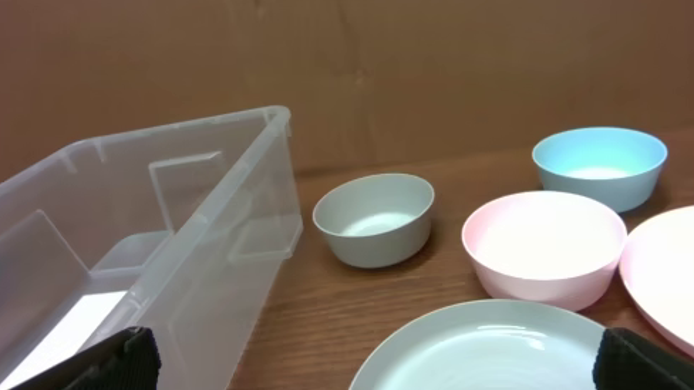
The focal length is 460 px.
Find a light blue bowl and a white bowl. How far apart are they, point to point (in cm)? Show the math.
Light blue bowl: at (599, 164), depth: about 50.4 cm
White bowl: at (371, 215), depth: about 50.9 cm
Difference across the image: about 25.6 cm
Depth difference = 50.9 - 50.4 = 0.5 cm
Total distance = sqrt(difference across the image^2 + depth difference^2) = sqrt(25.6^2 + 0.5^2) = 25.6 cm
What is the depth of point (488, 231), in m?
0.408
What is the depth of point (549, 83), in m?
0.568
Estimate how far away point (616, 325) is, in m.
0.321
